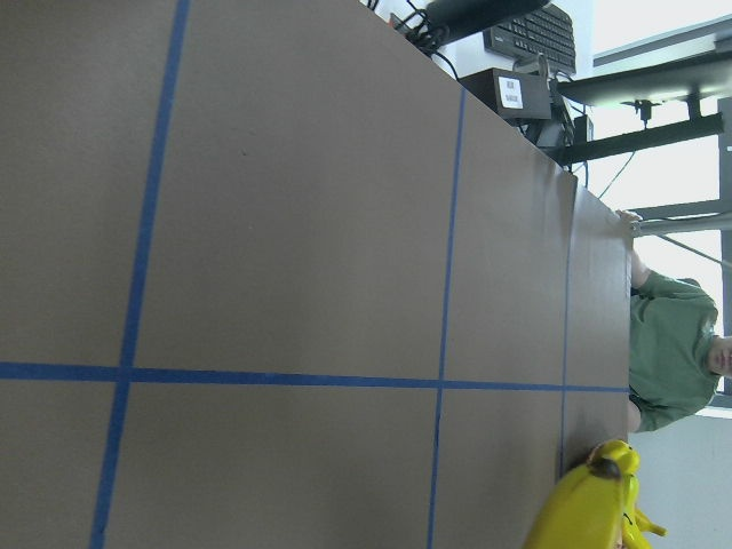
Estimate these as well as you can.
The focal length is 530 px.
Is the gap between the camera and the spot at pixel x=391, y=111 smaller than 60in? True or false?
true
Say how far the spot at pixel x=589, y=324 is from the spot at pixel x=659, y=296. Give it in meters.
The distance is about 1.054m.
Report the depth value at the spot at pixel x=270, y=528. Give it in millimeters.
The depth is 456mm.
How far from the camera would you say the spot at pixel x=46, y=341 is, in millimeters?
Around 330mm.
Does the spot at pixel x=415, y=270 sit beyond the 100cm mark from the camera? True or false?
false
